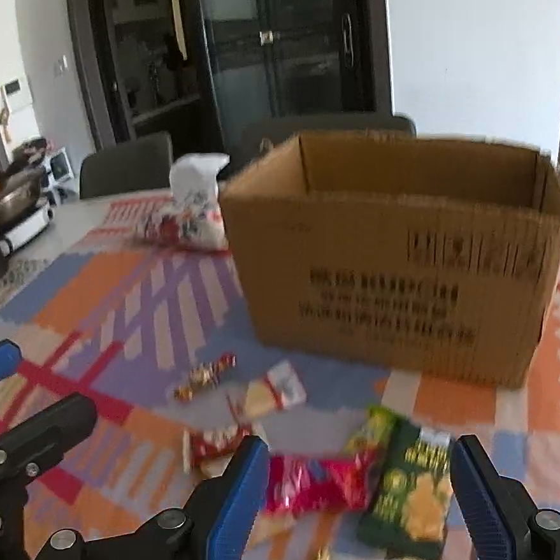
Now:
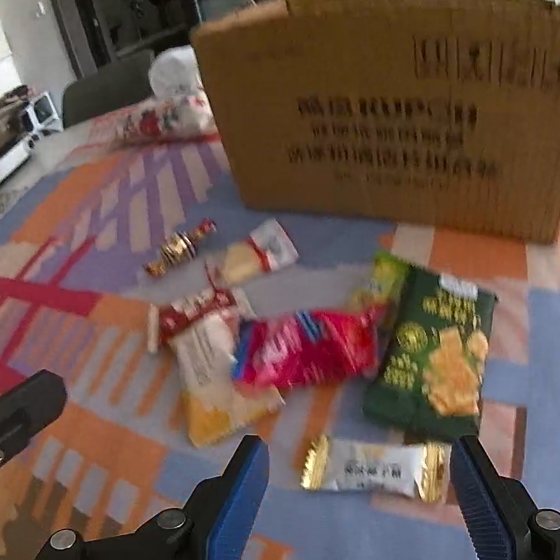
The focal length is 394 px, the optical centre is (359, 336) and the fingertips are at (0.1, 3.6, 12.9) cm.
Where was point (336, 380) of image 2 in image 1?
[336, 510]
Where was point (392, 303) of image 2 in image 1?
[381, 448]
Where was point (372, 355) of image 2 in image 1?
[364, 495]
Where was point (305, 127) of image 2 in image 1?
[315, 291]
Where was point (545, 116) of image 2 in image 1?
[515, 296]
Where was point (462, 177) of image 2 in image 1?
[445, 341]
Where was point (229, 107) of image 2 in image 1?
[248, 262]
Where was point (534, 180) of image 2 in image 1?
[504, 344]
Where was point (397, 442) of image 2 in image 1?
[381, 558]
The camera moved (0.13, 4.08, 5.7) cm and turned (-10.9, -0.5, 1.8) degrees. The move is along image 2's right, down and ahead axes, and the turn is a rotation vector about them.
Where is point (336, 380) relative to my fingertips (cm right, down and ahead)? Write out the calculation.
Match in image 1: (336, 510)
Lens distortion: too large to triangulate
Estimated depth ≈ 18.7 cm
Right of the camera = (x - centre x) · depth / focal length = (336 - 359) · 18.7 / 394 = -1.1 cm
Down from the camera = (y - centre y) · depth / focal length = (380 - 336) · 18.7 / 394 = 2.1 cm
Offset = (right, down, depth) - fingertips = (-1.1, 2.1, 18.7) - (0.1, 3.6, 12.9) = (-1.2, -1.5, 5.8) cm
Is that point where the fingertips would close? no
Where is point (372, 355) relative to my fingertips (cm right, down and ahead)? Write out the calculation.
Match in image 1: (364, 495)
Lens distortion: too large to triangulate
Estimated depth ≈ 16.8 cm
Right of the camera = (x - centre x) · depth / focal length = (372 - 359) · 16.8 / 394 = 0.6 cm
Down from the camera = (y - centre y) · depth / focal length = (355 - 336) · 16.8 / 394 = 0.8 cm
Offset = (right, down, depth) - fingertips = (0.6, 0.8, 16.8) - (0.1, 3.6, 12.9) = (0.5, -2.8, 3.9) cm
Is that point where the fingertips would close? no
